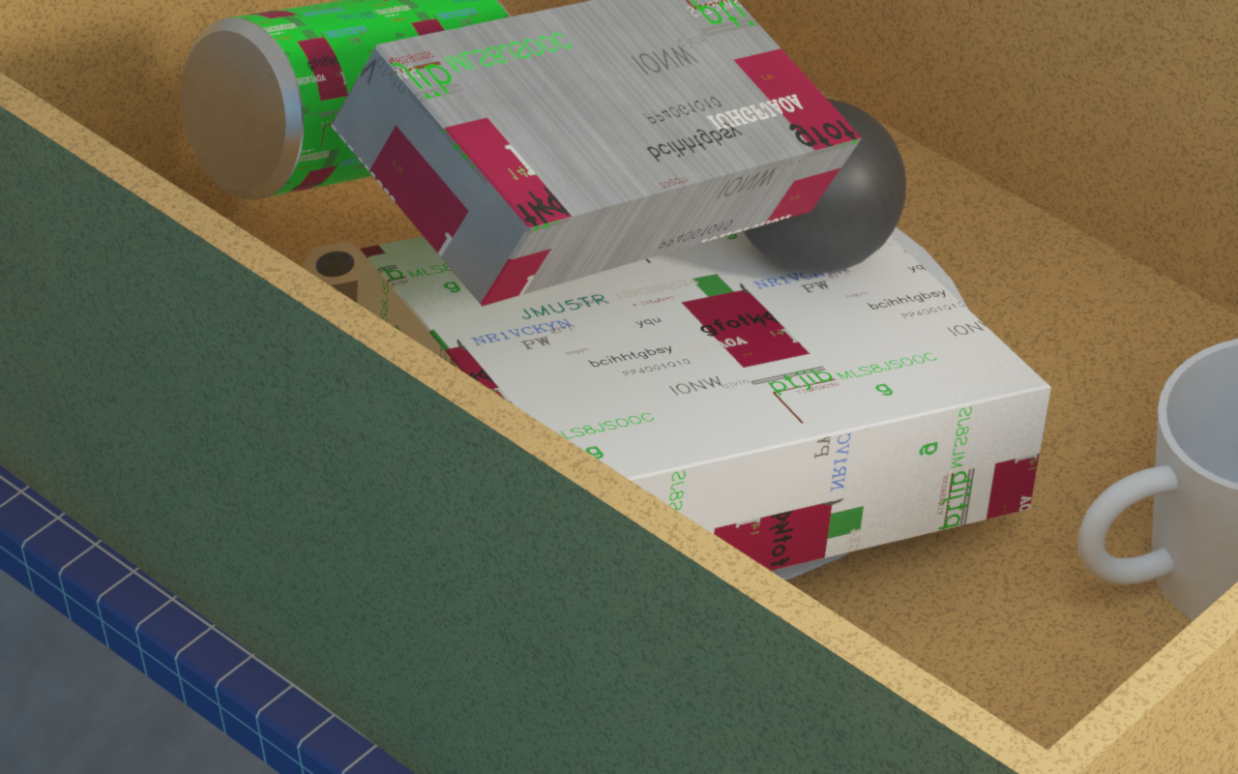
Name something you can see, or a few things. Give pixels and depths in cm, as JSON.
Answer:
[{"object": "box", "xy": [591, 137], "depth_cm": 123.2}]

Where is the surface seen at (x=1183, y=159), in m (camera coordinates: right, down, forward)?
(0.225, -0.091, 1.433)

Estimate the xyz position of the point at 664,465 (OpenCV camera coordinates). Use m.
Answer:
(0.016, 0.028, 1.259)

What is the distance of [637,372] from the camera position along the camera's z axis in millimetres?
1309

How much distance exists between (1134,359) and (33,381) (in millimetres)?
438

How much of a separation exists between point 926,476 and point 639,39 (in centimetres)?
19.2

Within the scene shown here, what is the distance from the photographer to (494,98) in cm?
122.2

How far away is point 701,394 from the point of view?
1.300m

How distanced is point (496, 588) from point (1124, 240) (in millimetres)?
412

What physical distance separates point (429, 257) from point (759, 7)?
284mm

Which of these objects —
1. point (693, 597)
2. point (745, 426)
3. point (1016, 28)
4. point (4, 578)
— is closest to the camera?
point (693, 597)

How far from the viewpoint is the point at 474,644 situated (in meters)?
1.222

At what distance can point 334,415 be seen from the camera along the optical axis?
1205 millimetres

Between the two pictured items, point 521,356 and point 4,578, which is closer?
point 521,356

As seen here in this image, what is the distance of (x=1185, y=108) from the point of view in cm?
141.6

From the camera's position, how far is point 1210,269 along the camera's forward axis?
4.784 feet

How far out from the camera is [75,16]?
143.0 cm

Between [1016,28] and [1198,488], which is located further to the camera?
[1016,28]
